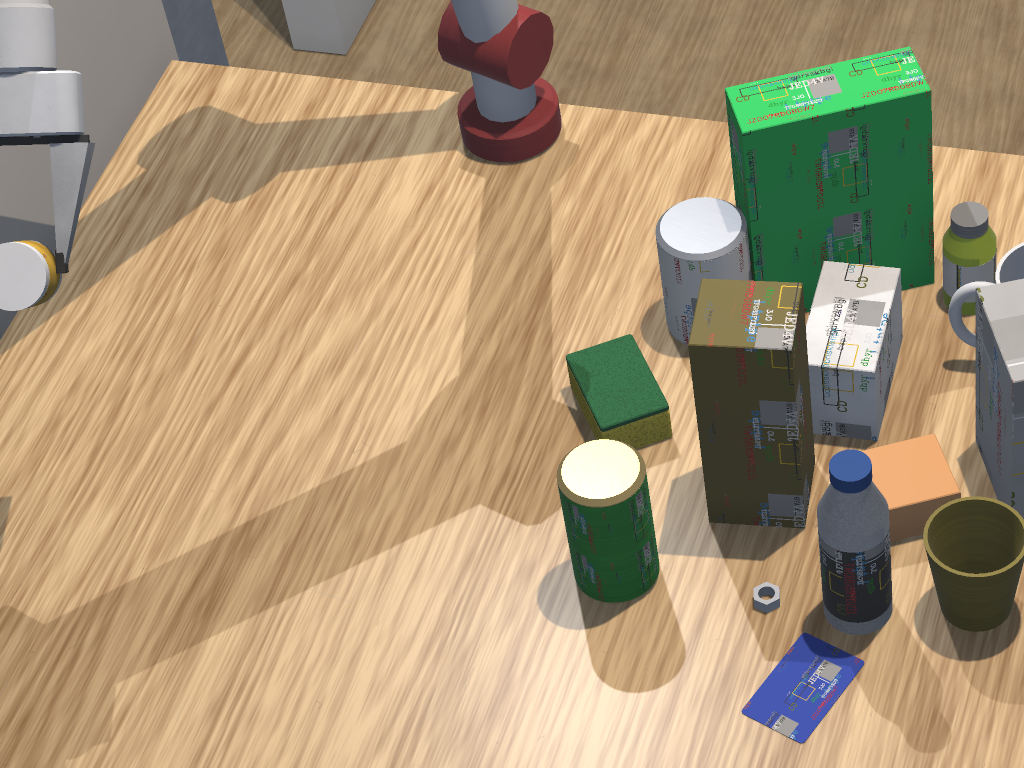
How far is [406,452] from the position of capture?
6.776 feet

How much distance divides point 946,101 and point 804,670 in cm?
166.8

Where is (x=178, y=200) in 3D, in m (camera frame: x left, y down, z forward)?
(0.305, -0.168, 2.316)

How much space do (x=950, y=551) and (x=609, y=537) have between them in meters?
0.253

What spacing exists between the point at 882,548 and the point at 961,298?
0.269m

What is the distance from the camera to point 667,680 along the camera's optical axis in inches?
73.80

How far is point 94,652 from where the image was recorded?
1.965 meters

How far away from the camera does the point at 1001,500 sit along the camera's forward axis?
1933 millimetres

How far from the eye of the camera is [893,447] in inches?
76.69

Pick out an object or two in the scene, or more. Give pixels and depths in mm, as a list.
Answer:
- box [836, 169]: 2004 mm

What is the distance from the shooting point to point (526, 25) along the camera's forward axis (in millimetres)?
2202

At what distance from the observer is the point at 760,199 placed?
79.21 inches

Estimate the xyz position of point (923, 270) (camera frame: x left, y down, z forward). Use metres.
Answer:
(-0.342, -0.094, 2.103)

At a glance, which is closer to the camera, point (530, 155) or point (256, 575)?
point (256, 575)

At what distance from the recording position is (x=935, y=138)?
10.940 feet

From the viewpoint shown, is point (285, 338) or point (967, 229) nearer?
point (967, 229)

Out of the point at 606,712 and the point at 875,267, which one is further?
the point at 875,267

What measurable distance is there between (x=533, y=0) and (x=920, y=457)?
1836 millimetres
